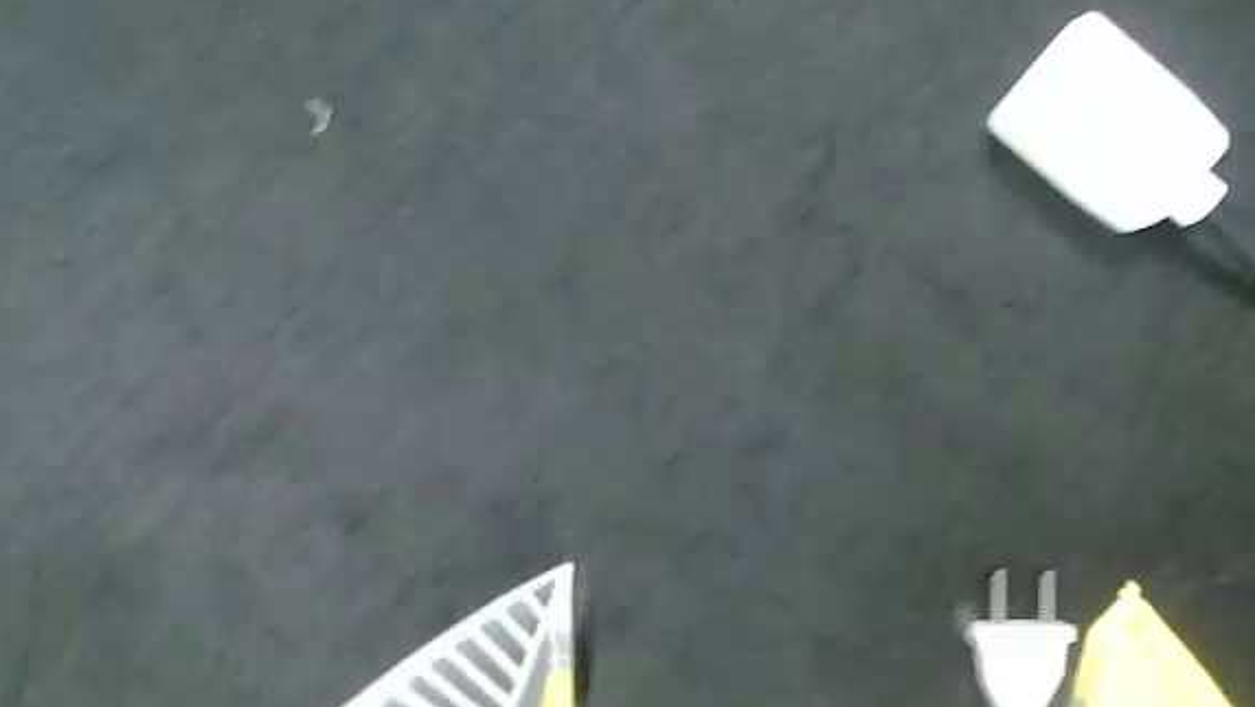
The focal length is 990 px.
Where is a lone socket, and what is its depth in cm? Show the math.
Location: (1109, 124)
Edges: (1034, 62), (1211, 213)
Size in the image = sqrt((1211 - 1034)^2 + (213 - 62)^2) = 233 px
Physical size: about 5.9 cm
Depth = focal length * physical size / size in the image = 990 * 5.9 / 233 = 25.1 cm
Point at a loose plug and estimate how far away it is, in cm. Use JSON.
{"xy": [1021, 668], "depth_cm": 26.3}
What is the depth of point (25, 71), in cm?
26.6
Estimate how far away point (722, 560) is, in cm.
26.7
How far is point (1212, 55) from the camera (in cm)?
26.1
